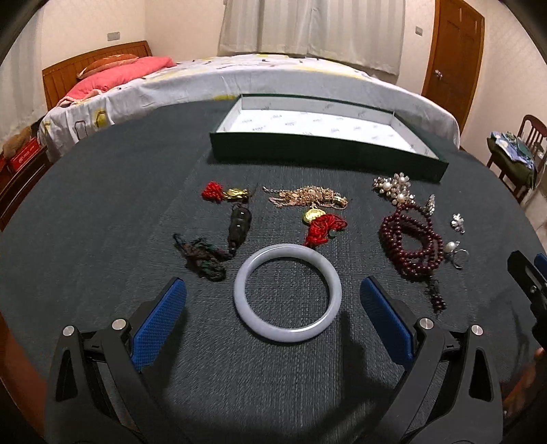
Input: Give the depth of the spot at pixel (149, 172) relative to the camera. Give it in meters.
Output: roughly 0.223 m
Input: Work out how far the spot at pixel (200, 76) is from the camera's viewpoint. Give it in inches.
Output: roughly 20.3 in
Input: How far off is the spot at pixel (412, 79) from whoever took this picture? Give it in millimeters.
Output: roughly 1418 mm
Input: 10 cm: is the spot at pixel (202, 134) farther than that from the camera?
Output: yes
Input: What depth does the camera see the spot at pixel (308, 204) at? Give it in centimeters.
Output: roughly 19.1 cm
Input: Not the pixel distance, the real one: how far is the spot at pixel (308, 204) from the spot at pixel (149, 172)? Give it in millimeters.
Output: roughly 193 mm
